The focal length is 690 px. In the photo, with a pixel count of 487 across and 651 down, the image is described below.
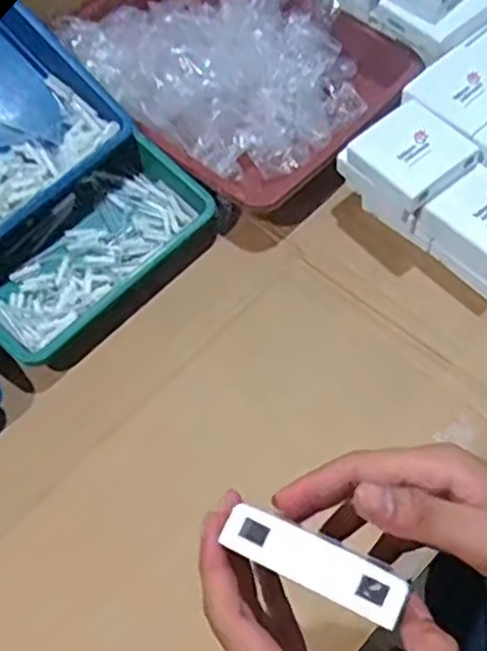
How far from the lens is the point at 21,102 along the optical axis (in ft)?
2.295

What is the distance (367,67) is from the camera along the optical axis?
76.3 centimetres

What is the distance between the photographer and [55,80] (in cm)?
70.9

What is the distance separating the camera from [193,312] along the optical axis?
25.31 inches

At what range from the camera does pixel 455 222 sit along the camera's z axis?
1.988 ft

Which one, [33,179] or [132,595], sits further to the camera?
[33,179]

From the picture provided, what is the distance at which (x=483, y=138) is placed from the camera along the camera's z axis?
62.7cm

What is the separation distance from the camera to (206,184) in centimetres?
68.6

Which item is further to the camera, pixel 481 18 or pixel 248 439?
pixel 481 18

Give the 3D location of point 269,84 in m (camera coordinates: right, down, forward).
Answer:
(0.028, -0.247, 0.741)

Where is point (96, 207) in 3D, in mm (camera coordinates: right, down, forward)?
(-141, -113, 695)

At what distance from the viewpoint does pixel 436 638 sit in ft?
0.954

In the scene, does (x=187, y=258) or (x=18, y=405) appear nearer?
(x=18, y=405)

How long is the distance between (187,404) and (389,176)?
0.877 feet

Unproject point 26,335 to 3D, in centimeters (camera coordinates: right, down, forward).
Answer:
(-19.1, 1.0, 62.8)

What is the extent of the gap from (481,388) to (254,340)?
20.6 cm

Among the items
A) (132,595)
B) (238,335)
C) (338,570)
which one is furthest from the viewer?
(238,335)

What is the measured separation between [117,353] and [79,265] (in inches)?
3.84

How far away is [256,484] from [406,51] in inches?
18.43

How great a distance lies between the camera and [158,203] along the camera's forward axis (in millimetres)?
702

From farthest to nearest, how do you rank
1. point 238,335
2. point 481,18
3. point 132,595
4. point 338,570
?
point 481,18, point 238,335, point 132,595, point 338,570

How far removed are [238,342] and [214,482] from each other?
0.418 ft

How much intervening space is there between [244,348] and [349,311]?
10.4 centimetres
